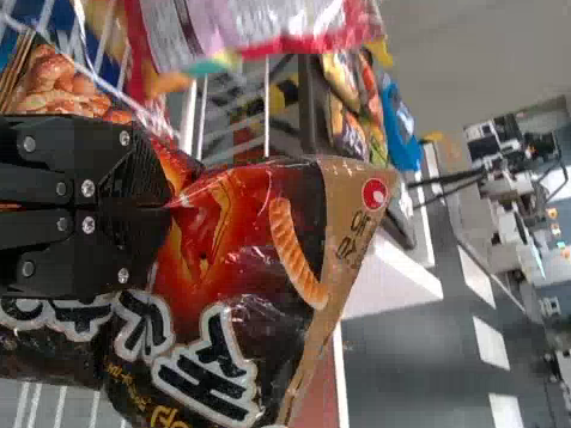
(1) Of the point at 214,383 and the point at 260,35, which is a longer way from the camera?
Solution: the point at 260,35
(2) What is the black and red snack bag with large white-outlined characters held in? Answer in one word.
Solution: Gripper
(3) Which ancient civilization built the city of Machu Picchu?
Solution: The Inca
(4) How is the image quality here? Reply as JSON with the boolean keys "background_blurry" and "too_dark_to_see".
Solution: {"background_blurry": true, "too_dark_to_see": false}
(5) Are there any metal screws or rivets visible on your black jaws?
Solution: Yes, several are visible.
(6) Which has the larger distance to the camera, the point at 237,254 or the point at 496,68?
Solution: the point at 496,68
(7) What is the distance between the point at 433,317 and the point at 260,35, measured point to point?
Solution: 415.4 centimeters
